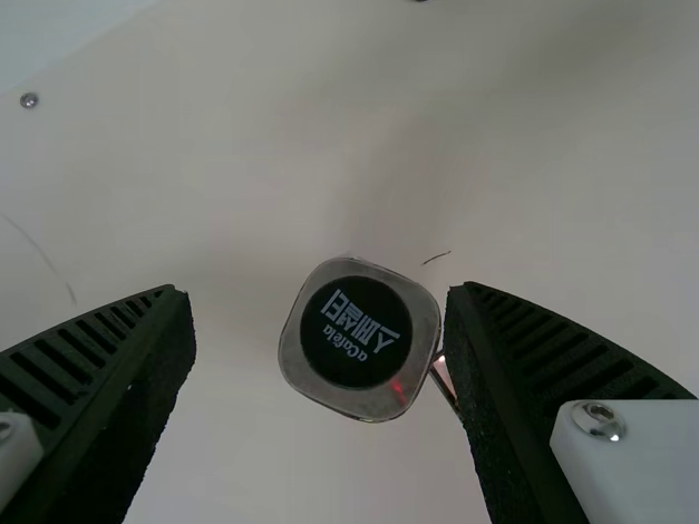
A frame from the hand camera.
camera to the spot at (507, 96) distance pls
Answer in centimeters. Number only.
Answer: 33.7
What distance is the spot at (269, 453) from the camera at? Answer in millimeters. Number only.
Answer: 296
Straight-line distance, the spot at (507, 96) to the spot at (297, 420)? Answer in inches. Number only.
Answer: 11.4
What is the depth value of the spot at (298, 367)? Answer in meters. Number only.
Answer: 0.176
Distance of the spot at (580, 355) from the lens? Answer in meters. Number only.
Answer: 0.087
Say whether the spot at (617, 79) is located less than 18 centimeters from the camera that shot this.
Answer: no
